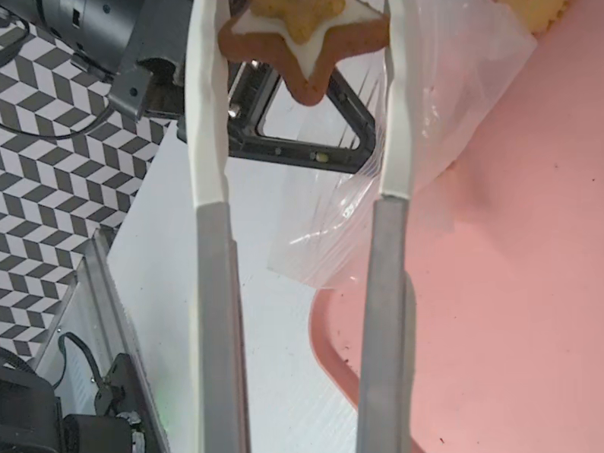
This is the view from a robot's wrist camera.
**Question:** Tell me which of the spot at pixel x=59, y=377 and the spot at pixel x=87, y=357 is more distant from the lens.
**Answer:** the spot at pixel x=59, y=377

**Question:** please estimate depth for the spot at pixel x=311, y=388
**Answer:** 314 millimetres

**Question:** the camera and the spot at pixel x=157, y=170 more than 1000 millimetres apart? Write 1 for yes and 0 for no.
**Answer:** 0

**Question:** Depth-wise, which is further back, the spot at pixel x=560, y=255 or the spot at pixel x=144, y=48?
**Answer:** the spot at pixel x=560, y=255

**Question:** What is the distance between the camera and the spot at pixel x=433, y=261?
**Answer:** 279 millimetres

